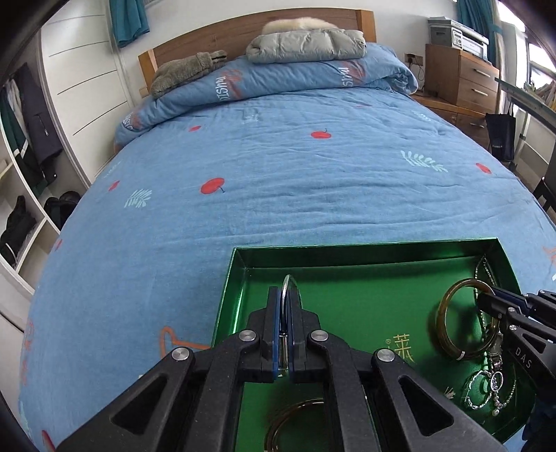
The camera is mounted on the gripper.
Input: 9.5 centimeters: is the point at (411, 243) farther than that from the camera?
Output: yep
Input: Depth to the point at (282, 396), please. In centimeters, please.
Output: 13.2 centimeters
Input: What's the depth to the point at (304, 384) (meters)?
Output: 0.137 meters
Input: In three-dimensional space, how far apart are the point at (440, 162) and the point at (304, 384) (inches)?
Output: 17.3 inches
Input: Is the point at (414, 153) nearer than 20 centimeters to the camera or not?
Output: nope
